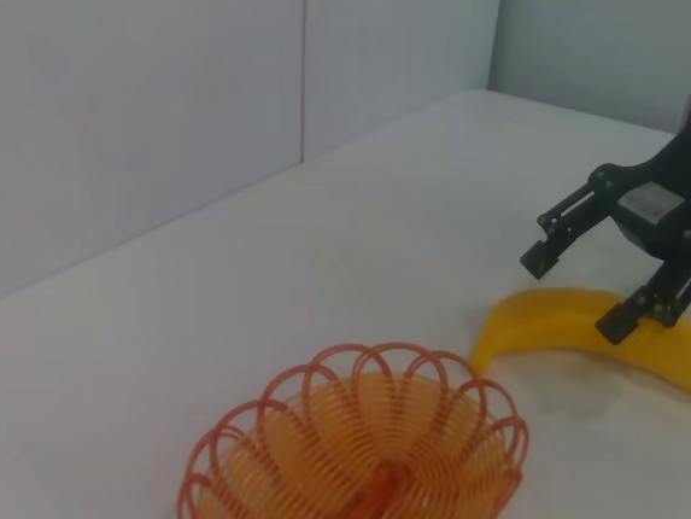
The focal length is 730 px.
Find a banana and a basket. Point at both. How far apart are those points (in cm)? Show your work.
Banana: at (577, 331), depth ≈ 46.7 cm
Basket: at (359, 444), depth ≈ 37.4 cm
Difference in the image plane ≈ 15.1 cm
Depth difference = 46.7 - 37.4 = 9.3 cm
Straight-line distance = √(difference in the image plane² + depth difference²) = √(15.1² + 9.3²) = 17.7 cm
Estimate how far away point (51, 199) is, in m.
0.524
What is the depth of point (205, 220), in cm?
63.1
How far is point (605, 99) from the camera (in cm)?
89.8
